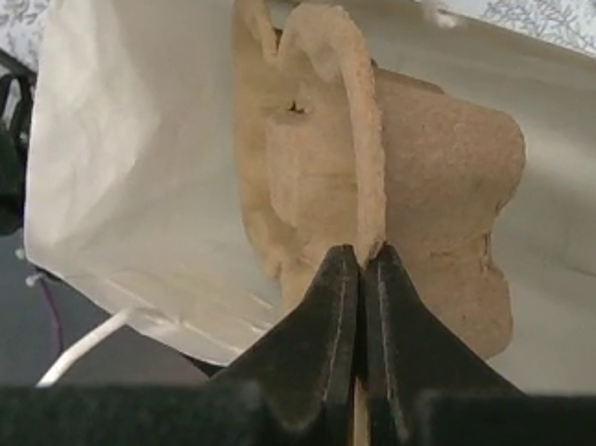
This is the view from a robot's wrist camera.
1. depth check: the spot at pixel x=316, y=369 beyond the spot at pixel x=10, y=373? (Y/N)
N.
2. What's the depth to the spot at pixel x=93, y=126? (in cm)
27.6
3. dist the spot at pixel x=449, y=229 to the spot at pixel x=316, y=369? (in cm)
8.7
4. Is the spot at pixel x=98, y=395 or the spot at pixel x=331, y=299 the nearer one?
spot at pixel x=98, y=395
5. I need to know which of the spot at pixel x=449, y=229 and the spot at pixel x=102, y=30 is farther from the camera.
spot at pixel x=102, y=30
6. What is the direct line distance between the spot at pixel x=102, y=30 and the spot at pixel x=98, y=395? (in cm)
25.3
